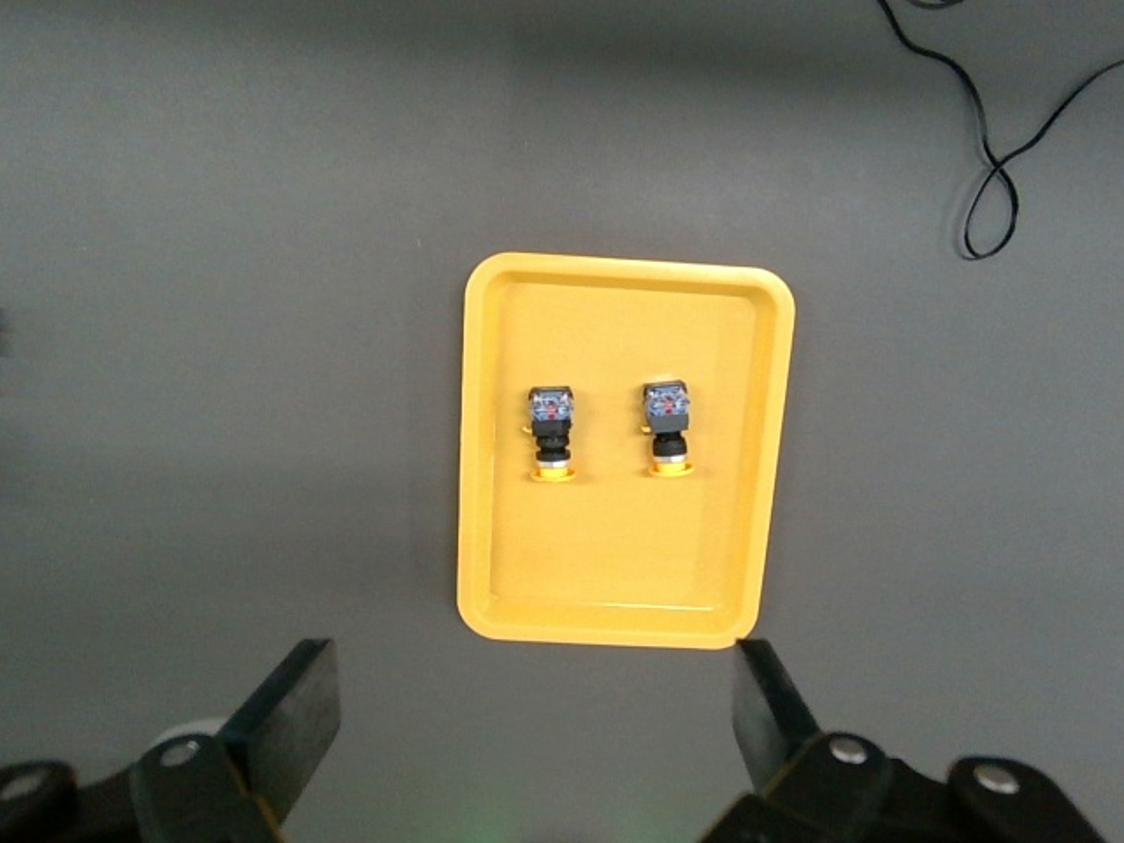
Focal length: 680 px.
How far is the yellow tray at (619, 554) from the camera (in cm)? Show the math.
Real size: about 33.3 cm
Edge pixels: (613, 642), (632, 260)
Size in pixels = sqrt((632 - 613)^2 + (642 - 260)^2) = 382 px
Depth = focal length * real size / size in pixels = 680 * 33.3 / 382 = 59.3 cm
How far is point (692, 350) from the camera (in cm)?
57.9
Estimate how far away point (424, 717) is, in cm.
65.1
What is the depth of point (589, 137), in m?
0.547
